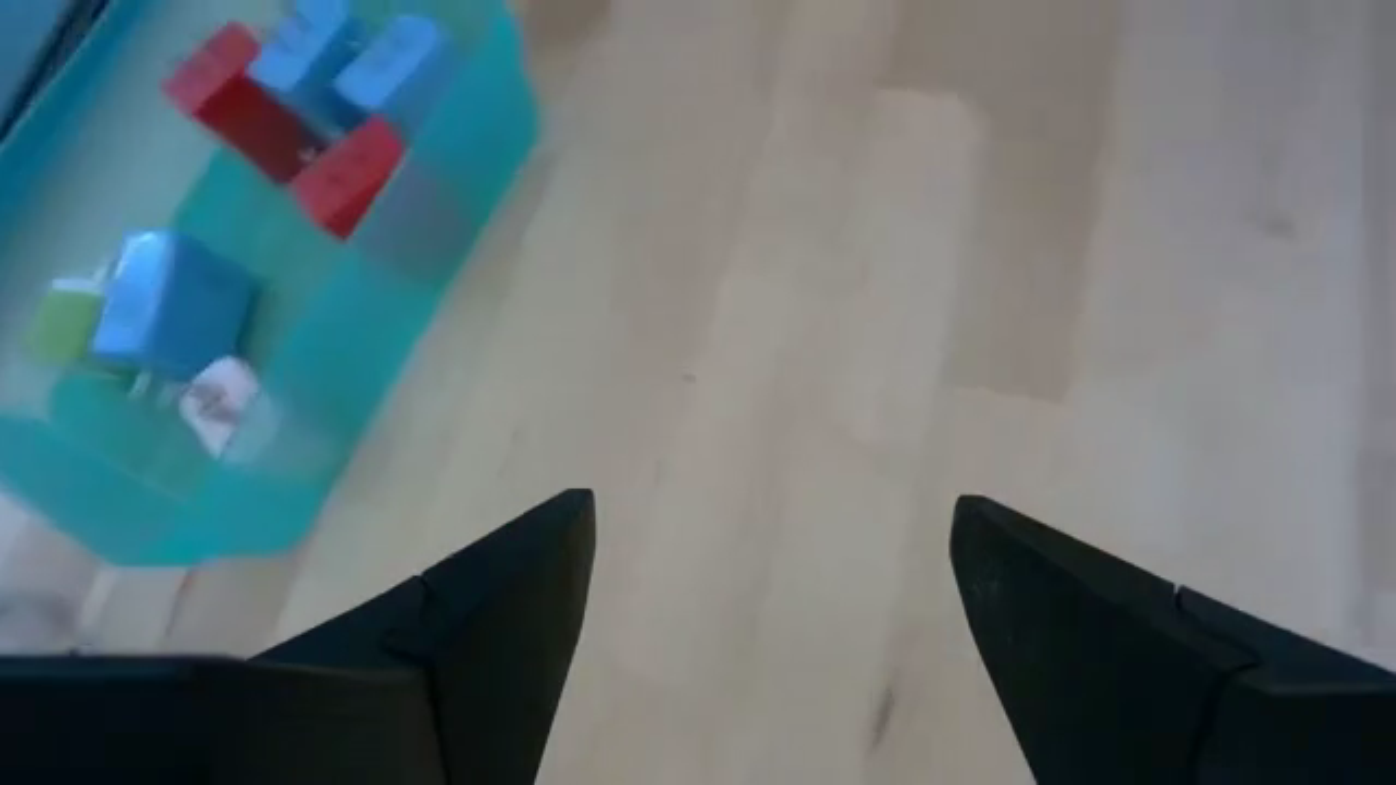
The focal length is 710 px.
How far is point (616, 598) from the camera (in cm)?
26.7
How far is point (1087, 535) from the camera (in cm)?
24.7
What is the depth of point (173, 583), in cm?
29.9
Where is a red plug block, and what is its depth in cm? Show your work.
Pixel: (341, 182)
Opposite edges: (311, 218), (396, 133)
Span in the image = sqrt((396 - 311)^2 + (218 - 133)^2) = 120 px
Physical span ≈ 4.7 cm
Distance = focal length * physical span / span in the image = 710 * 4.7 / 120 = 27.8 cm
